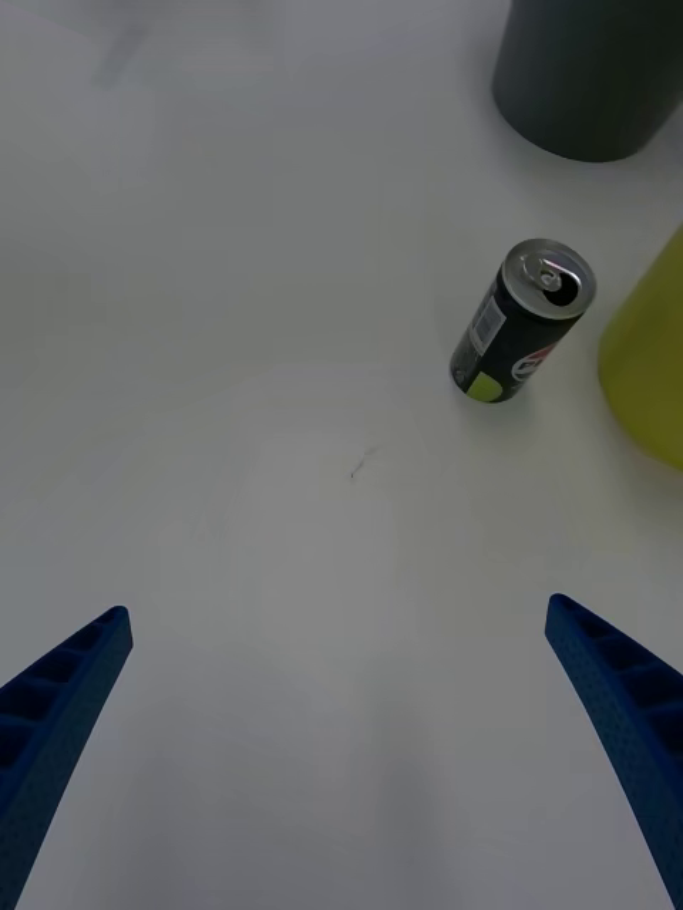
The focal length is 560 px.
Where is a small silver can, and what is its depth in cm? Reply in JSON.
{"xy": [518, 326], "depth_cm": 30.2}
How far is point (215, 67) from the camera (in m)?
0.46
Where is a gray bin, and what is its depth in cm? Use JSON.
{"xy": [592, 73], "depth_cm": 41.2}
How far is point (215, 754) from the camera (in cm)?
28.2
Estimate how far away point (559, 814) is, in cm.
30.0
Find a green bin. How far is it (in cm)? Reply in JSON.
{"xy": [649, 357], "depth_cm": 34.2}
